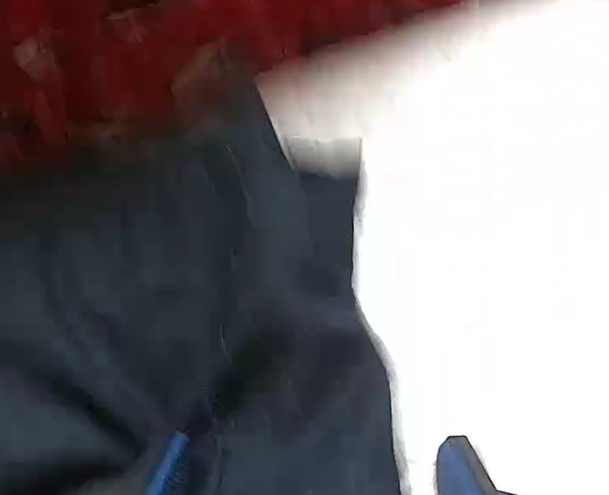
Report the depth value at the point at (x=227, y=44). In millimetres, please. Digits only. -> 287
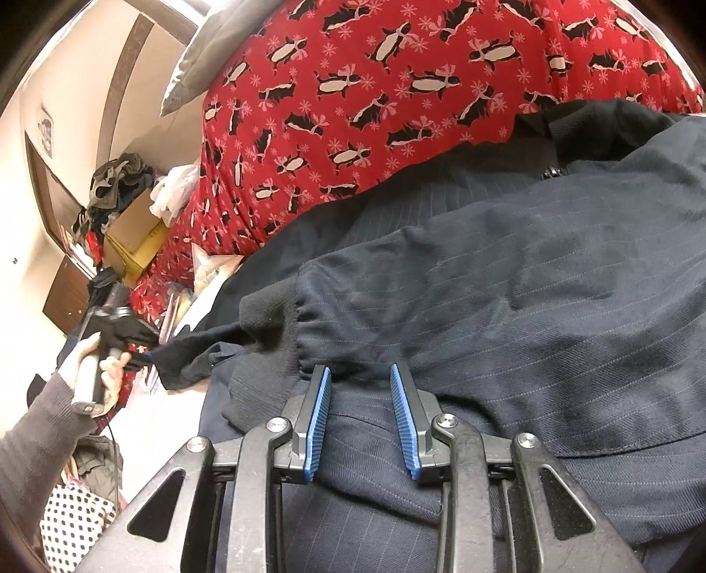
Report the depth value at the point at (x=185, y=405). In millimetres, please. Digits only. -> 268
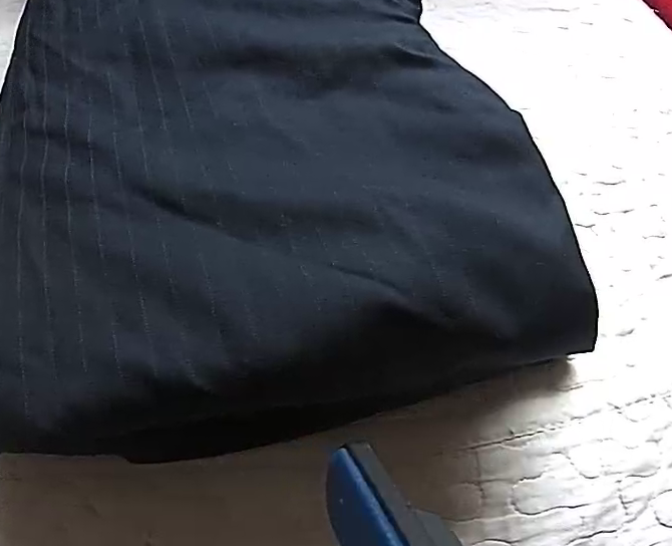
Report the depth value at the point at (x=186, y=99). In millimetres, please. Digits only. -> 222
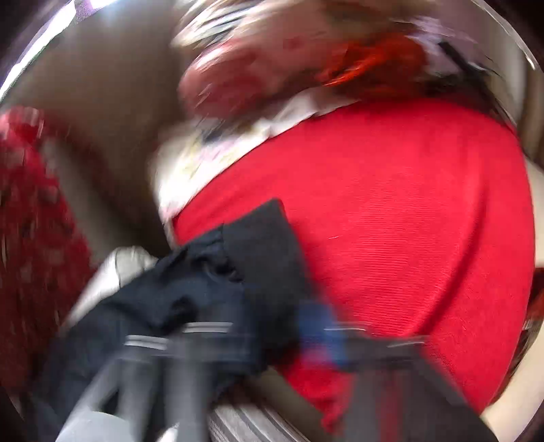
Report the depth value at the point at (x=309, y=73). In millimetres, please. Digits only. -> 230
